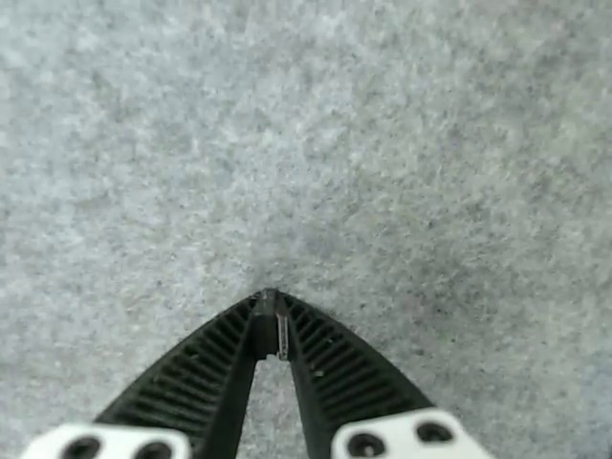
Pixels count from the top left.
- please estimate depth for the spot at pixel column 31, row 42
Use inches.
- Roughly 3.9 in.
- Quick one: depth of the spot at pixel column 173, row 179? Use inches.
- Maybe 4.3 in.
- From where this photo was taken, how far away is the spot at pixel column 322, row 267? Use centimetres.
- 11.6 cm.
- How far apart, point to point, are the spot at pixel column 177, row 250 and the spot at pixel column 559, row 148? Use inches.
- Just about 3.9 in.
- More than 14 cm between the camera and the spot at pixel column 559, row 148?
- No
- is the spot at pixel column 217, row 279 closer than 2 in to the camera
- No
